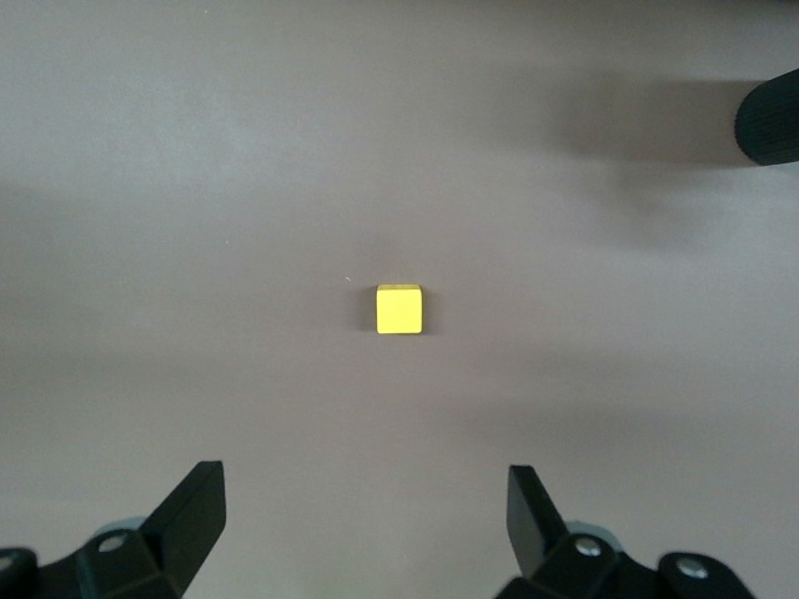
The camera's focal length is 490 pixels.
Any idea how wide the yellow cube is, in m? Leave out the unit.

0.048

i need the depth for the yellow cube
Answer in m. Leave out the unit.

0.536

